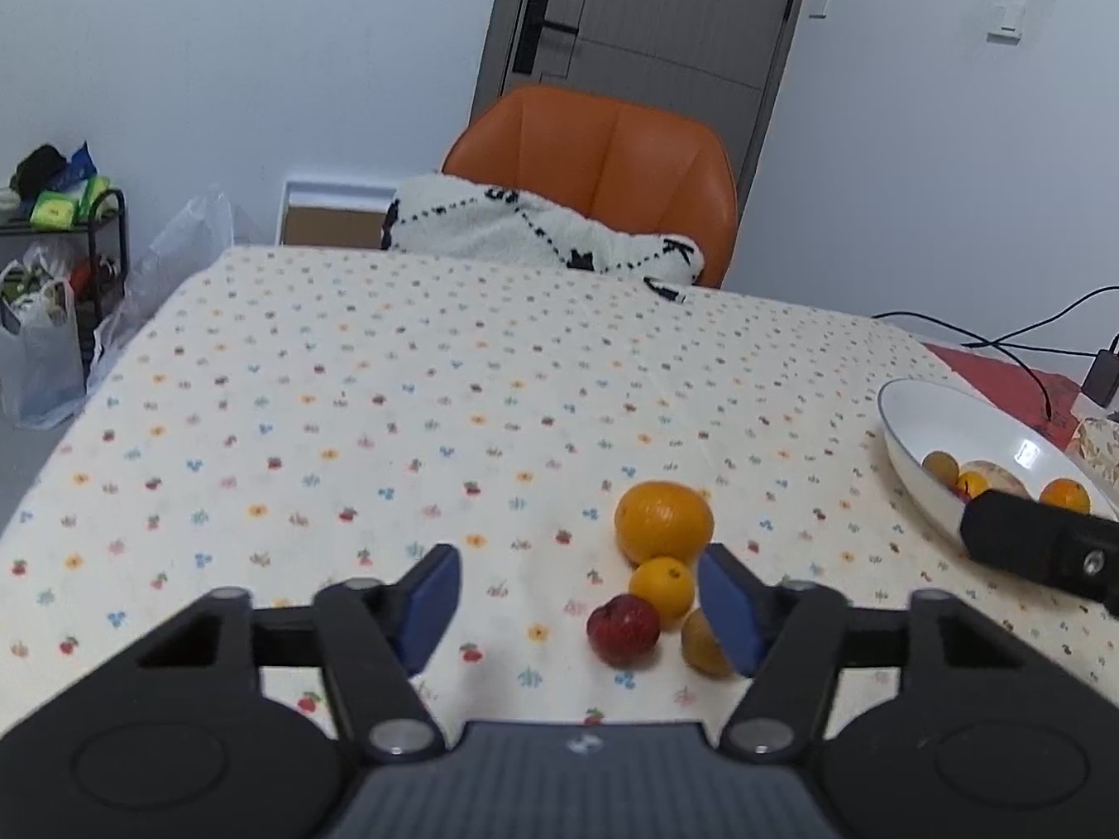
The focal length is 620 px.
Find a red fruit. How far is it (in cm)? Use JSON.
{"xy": [624, 629], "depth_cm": 19.1}
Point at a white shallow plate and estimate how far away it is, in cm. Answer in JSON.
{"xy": [927, 415], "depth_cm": 39.0}
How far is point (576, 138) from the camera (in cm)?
93.5
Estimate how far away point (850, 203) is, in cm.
136.4
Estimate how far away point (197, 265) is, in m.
1.244
